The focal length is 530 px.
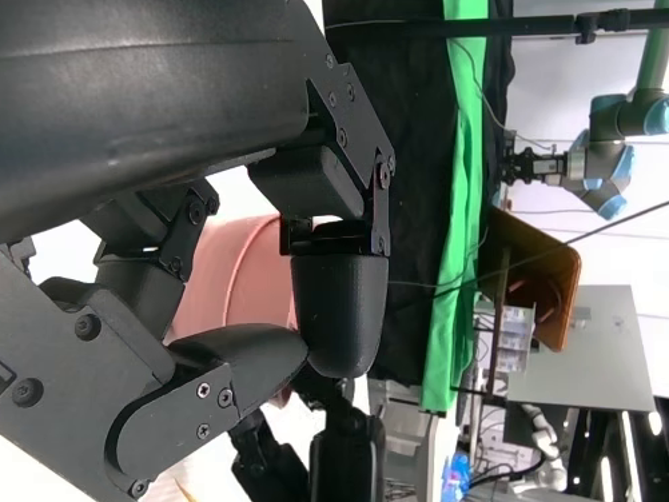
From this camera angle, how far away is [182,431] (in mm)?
94

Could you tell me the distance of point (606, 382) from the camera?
1.412 meters

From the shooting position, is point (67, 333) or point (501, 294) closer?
point (67, 333)

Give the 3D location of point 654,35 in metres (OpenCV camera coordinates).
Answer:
(0.730, -0.492, 1.237)

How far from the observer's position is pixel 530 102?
222.1cm

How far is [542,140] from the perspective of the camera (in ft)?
7.413

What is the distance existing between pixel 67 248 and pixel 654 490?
17.749ft

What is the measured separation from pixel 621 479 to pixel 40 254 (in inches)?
212.89

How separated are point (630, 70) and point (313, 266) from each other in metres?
2.349

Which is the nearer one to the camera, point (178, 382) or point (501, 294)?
point (178, 382)

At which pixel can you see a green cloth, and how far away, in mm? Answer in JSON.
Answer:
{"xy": [461, 176], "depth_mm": 966}

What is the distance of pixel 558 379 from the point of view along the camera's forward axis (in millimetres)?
1437

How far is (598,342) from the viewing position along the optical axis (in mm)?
1518

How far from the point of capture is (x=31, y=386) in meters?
0.071

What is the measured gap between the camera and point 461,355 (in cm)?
120.2

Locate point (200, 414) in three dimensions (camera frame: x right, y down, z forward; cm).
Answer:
(-2.5, 3.1, 9.8)
